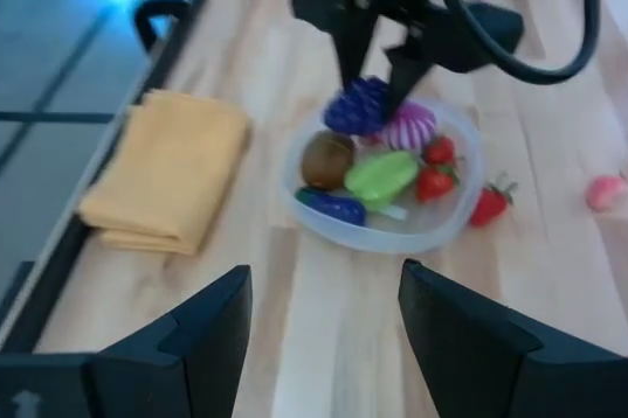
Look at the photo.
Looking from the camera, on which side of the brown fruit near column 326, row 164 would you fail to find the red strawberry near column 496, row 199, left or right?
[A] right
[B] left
[B]

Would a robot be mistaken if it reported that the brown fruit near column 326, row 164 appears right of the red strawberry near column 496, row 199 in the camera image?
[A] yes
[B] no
[A]

